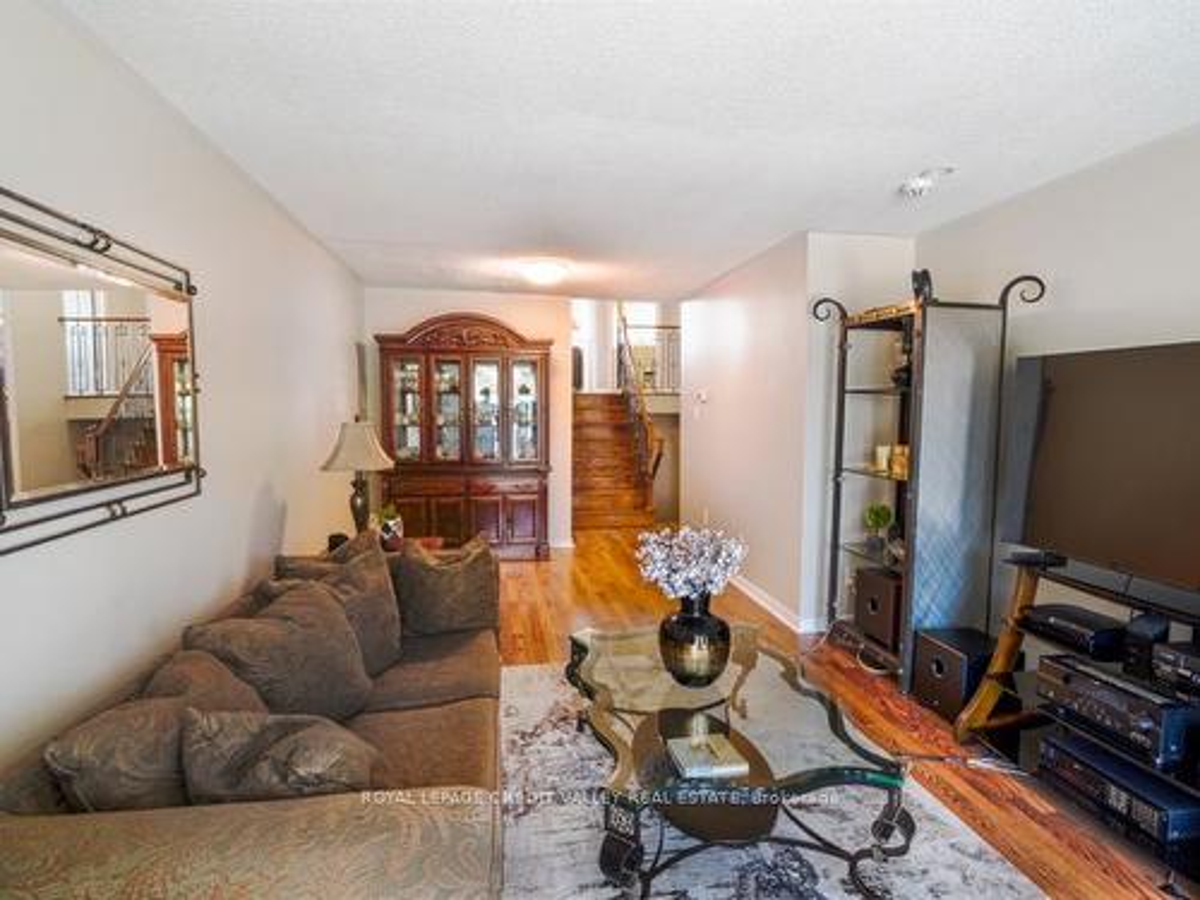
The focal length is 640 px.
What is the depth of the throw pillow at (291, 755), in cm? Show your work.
Opposite edges: (182, 755), (376, 755)
Real size ≈ 38.6 cm
Size in the image = 376 - 182 = 194 px
Distance = focal length × real size / size in the image = 640 × 38.6 / 194 = 127.3 cm
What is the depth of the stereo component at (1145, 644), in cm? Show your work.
Opposite edges: (1146, 612), (1146, 679)
Real size ≈ 22.7 cm
Size in the image = 679 - 612 = 67 px
Distance = focal length × real size / size in the image = 640 × 22.7 / 67 = 216.8 cm
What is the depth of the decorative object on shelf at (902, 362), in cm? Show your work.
Opposite edges: (905, 330), (900, 388)
Real size ≈ 31.3 cm
Size in the image = √((905 - 900)² + (388 - 330)²) = 58 px
Distance = focal length × real size / size in the image = 640 × 31.3 / 58 = 345.4 cm
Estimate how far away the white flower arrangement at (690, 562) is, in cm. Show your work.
Opposite edges: (634, 556), (745, 556)
Real size ≈ 36.2 cm
Size in the image = 745 - 634 = 111 px
Distance = focal length × real size / size in the image = 640 × 36.2 / 111 = 208.7 cm
